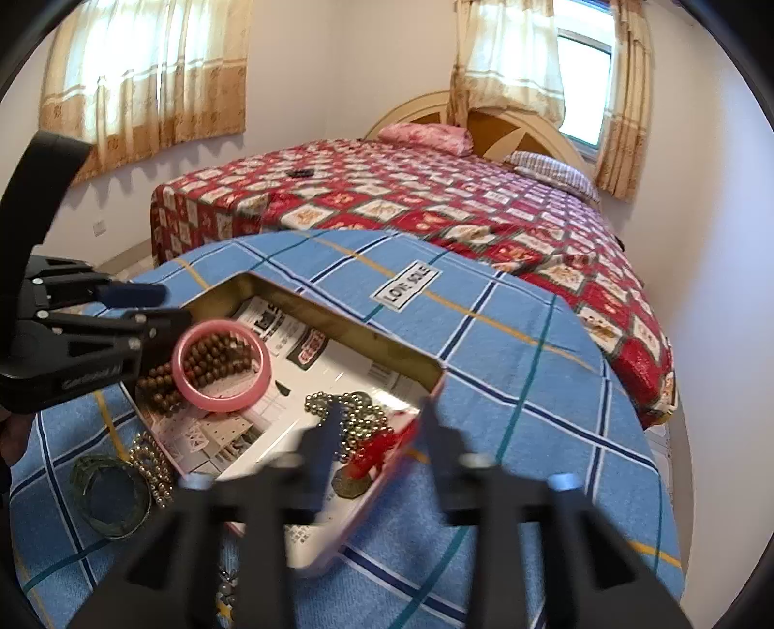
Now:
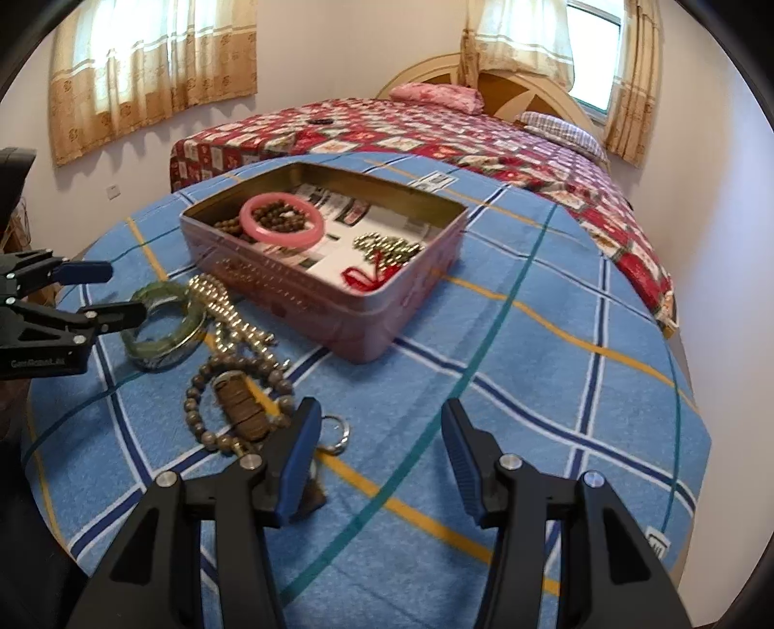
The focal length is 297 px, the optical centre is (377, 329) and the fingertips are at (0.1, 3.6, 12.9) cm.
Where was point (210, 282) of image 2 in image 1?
[152, 447]
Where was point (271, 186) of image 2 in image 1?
[218, 298]
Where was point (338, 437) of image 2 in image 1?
out of view
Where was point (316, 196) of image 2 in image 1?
[268, 315]
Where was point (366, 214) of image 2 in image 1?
[324, 350]
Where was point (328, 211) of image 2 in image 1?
[280, 342]
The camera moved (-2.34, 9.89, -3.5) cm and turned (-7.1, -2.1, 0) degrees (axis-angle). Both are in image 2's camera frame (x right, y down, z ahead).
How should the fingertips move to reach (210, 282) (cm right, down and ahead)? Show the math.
Same point in image 1: (152, 447)
Lens distortion: too large to triangulate
Estimated depth: about 19.9 cm
Right of the camera: about -12.8 cm
Down from the camera: about -3.6 cm
Offset = (right, down, depth) - fingertips = (-12.8, -3.6, 19.9) - (0.1, 3.6, 12.9) = (-12.9, -7.2, 7.0) cm
Between the fingers? no
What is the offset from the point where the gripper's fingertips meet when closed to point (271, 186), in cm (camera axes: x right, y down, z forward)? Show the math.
Same point in image 1: (218, 298)
Lens distortion: too large to triangulate
Estimated depth: about 27.0 cm
Right of the camera: about -11.1 cm
Down from the camera: about -15.0 cm
Offset = (right, down, depth) - fingertips = (-11.1, -15.0, 27.0) - (0.1, 3.6, 12.9) = (-11.2, -18.6, 14.1) cm
Between the fingers? no
